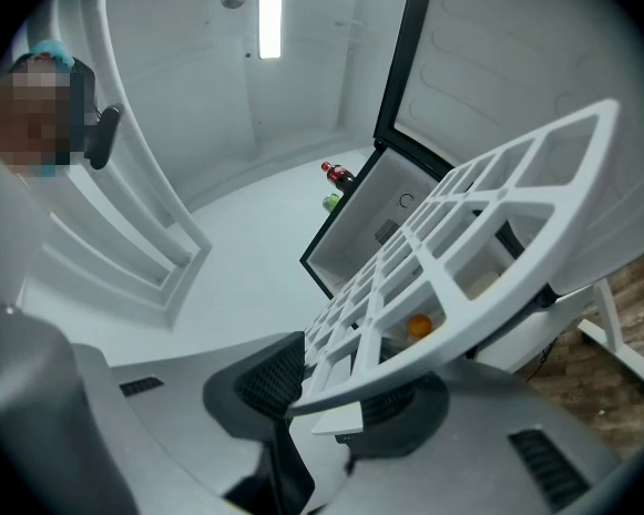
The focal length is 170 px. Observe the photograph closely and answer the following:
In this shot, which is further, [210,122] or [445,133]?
[210,122]

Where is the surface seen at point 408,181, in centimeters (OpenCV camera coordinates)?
(25.6, -22.8, 43.3)

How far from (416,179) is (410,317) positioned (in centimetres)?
38.6

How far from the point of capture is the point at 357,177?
0.358 metres

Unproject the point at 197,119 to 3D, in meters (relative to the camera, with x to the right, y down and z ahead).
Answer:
(-1.317, -1.424, 1.200)

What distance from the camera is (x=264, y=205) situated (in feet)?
4.497

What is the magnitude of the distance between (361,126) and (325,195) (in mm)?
1717

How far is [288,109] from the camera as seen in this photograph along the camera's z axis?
1.735 metres

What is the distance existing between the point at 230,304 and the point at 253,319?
188 millimetres

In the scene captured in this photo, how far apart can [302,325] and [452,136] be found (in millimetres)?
979

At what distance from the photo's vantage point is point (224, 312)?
929mm

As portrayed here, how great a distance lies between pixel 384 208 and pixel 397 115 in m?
0.328

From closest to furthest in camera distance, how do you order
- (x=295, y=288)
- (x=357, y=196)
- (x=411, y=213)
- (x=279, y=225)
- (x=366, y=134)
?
(x=357, y=196), (x=411, y=213), (x=295, y=288), (x=279, y=225), (x=366, y=134)

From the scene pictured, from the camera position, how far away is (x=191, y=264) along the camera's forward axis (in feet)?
3.568

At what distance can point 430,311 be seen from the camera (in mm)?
417

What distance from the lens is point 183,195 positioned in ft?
5.173

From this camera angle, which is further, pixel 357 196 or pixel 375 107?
pixel 375 107

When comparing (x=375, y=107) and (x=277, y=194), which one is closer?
(x=277, y=194)

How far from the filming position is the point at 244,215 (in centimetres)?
131.3

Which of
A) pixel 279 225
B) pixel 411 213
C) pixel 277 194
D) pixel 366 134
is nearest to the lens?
pixel 411 213

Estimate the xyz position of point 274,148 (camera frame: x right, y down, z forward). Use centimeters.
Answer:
(-66.0, -146.5, 198.6)

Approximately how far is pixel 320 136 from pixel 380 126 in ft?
8.365

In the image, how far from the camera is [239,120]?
4.816 ft
